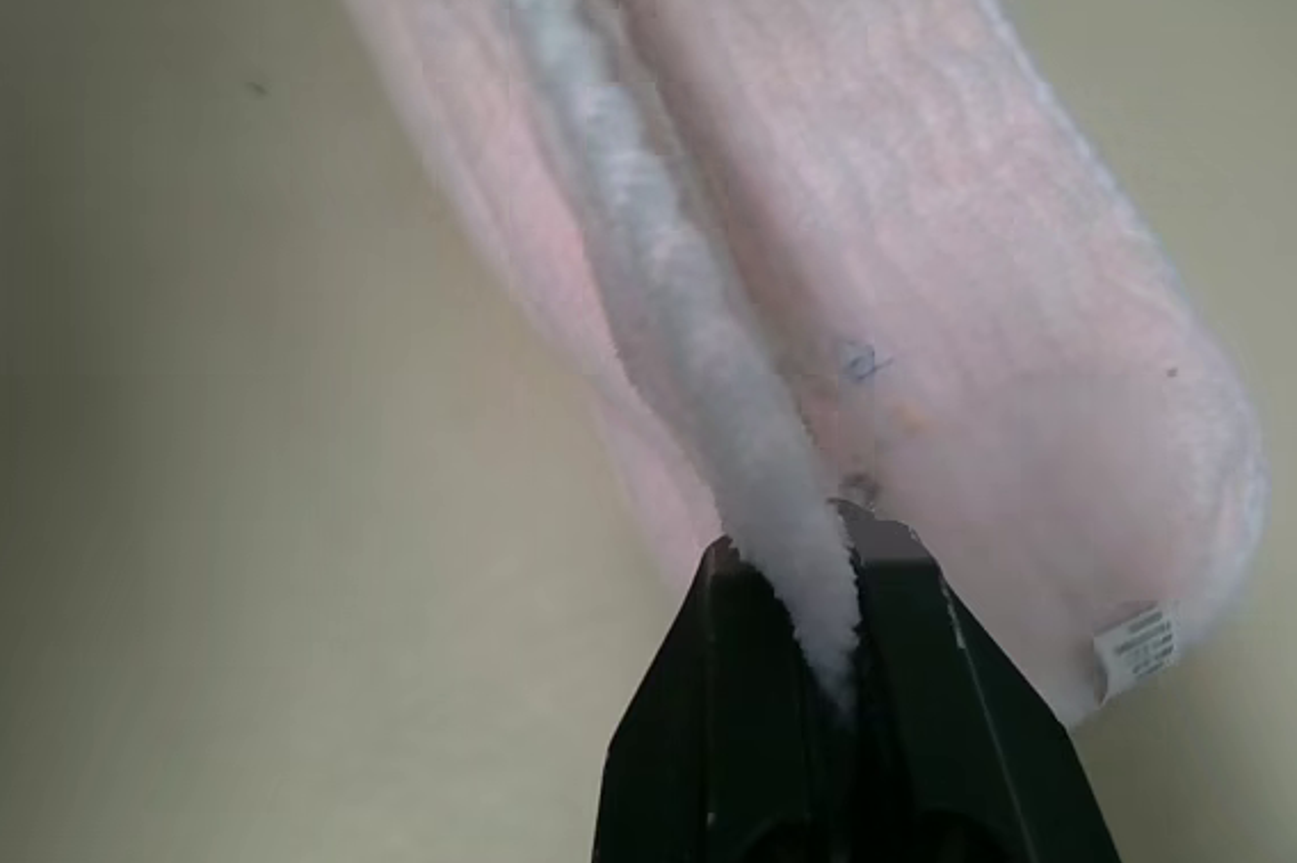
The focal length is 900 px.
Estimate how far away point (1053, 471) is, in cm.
18.2
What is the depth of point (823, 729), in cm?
6.7
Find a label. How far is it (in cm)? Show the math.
Position in the image: (1136, 647)
Edge pixels: (1114, 625), (1145, 676)
Size in pixels = sqrt((1145 - 1114)^2 + (676 - 625)^2) = 60 px
Real size ≈ 1.1 cm
Distance from the camera = focal length * real size / size in pixels = 900 * 1.1 / 60 = 16.5 cm
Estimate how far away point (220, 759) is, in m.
0.150
